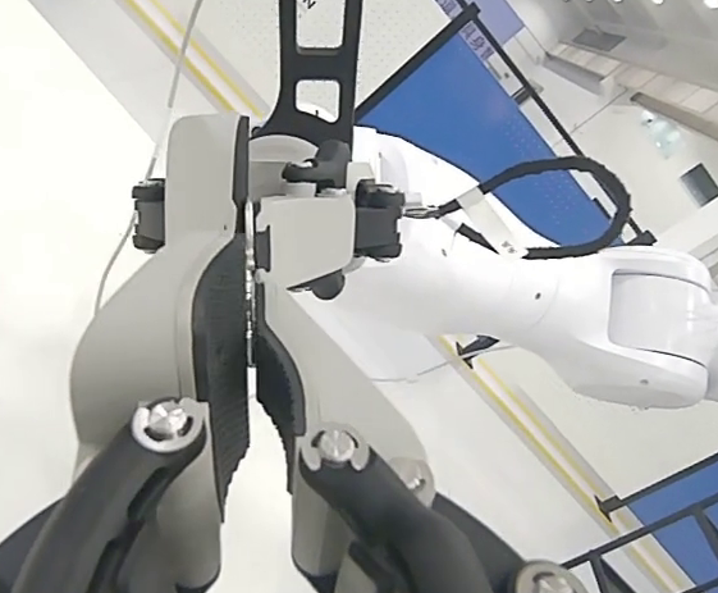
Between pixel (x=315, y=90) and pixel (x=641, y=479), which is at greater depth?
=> Looks like pixel (x=641, y=479).
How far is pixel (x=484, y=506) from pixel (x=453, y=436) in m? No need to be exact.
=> 0.4 meters
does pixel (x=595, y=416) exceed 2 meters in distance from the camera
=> Yes
